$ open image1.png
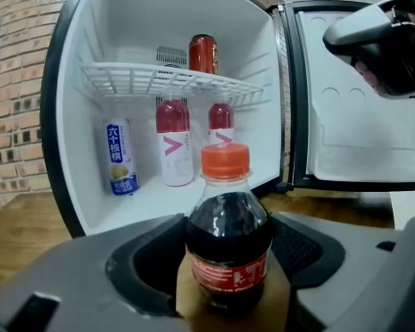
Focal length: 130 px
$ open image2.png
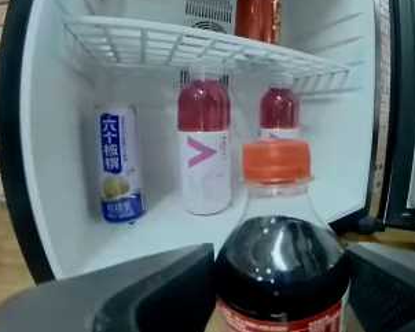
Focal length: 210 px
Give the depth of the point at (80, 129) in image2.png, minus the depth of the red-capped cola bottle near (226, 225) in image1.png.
0.139 meters
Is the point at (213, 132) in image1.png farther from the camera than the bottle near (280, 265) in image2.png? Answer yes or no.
yes
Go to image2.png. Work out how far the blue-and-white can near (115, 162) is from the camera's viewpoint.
0.231 meters
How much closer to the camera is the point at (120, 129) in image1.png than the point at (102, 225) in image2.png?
0.046 meters
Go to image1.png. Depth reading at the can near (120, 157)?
0.209 meters
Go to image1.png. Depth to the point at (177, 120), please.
0.227 meters
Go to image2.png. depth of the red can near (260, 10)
0.220 meters
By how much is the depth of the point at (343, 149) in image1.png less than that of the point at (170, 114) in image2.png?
0.161 meters
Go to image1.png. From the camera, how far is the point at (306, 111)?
0.220 meters
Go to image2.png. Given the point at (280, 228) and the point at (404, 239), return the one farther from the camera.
the point at (404, 239)
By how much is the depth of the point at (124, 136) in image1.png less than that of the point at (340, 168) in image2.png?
0.082 meters
